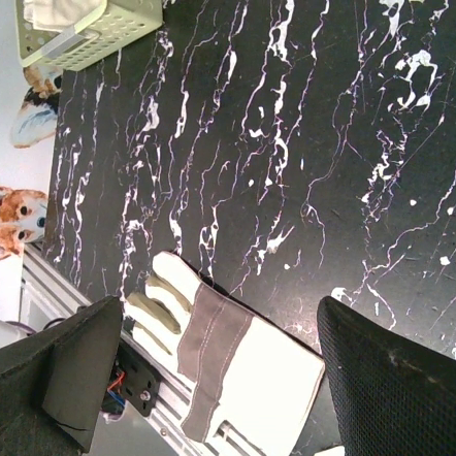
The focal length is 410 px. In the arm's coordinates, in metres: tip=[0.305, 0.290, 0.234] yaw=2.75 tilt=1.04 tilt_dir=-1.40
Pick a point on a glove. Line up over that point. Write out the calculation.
Glove: at (252, 379)
Spot straight below the gripper: (411, 267)
Error right in the image ≈ -0.148 m
Error up in the image ≈ -0.122 m
Image right, in the arm's axes = (cos(yaw), sin(yaw)) = (cos(2.75), sin(2.75)) = (-0.924, 0.382)
Image up, in the arm's axes = (-sin(yaw), cos(yaw)) = (-0.382, -0.924)
Move = error right · image right + error up · image up = -0.148 · (-0.924, 0.382) + (-0.122) · (-0.382, -0.924) = (0.183, 0.056) m
Target = tip + move = (0.305, 0.290) + (0.183, 0.056) = (0.488, 0.346) m
Distance to move = √(0.183² + 0.056²) = 0.191 m
Already lined up (within 0.02 m)? 0.191 ≥ 0.02, so no
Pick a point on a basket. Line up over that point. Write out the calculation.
Basket: at (119, 21)
Spot straight below the gripper: (411, 267)
Error right in the image ≈ -0.296 m
Error up in the image ≈ 0.262 m
Image right, in the arm's axes = (cos(yaw), sin(yaw)) = (cos(2.75), sin(2.75)) = (-0.924, 0.382)
Image up, in the arm's axes = (-sin(yaw), cos(yaw)) = (-0.382, -0.924)
Move = error right · image right + error up · image up = -0.296 · (-0.924, 0.382) + 0.262 · (-0.382, -0.924) = (0.173, -0.355) m
Target = tip + move = (0.305, 0.290) + (0.173, -0.355) = (0.478, -0.065) m
Distance to move = √(0.173² + (-0.355)²) = 0.395 m
Already lined up (within 0.02 m)? 0.395 ≥ 0.02, so no
